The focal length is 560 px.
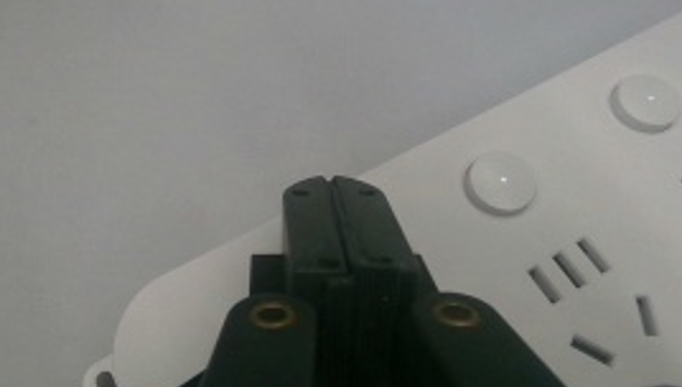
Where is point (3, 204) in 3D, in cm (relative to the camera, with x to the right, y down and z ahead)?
(-9.4, 0.3, 14.4)

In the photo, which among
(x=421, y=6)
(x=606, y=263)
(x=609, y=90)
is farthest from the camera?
(x=421, y=6)

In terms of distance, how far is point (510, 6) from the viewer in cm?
19.3

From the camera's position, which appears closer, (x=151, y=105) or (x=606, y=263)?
(x=606, y=263)

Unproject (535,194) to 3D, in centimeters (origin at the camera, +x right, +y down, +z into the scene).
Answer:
(4.1, 0.0, 12.4)

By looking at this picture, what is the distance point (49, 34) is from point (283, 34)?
77 millimetres

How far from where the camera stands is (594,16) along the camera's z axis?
0.638 feet

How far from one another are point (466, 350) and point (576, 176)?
0.074 metres

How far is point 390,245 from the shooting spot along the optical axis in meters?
0.080

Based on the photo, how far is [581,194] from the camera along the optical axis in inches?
4.94

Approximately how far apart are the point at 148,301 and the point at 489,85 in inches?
4.84

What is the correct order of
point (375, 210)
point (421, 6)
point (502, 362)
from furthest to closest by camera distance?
1. point (421, 6)
2. point (375, 210)
3. point (502, 362)

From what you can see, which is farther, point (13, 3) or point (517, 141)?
point (13, 3)

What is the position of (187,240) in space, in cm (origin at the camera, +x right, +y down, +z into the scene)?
(-4.2, 1.3, 14.5)

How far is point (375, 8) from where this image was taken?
7.39 inches

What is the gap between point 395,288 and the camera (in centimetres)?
7.6

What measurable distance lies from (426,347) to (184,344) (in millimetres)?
54

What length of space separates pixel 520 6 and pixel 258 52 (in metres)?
0.090

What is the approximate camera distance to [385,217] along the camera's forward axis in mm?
88

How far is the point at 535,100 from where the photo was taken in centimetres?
13.6

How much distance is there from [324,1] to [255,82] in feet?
0.134

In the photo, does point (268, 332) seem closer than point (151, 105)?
Yes

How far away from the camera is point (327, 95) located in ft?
0.558
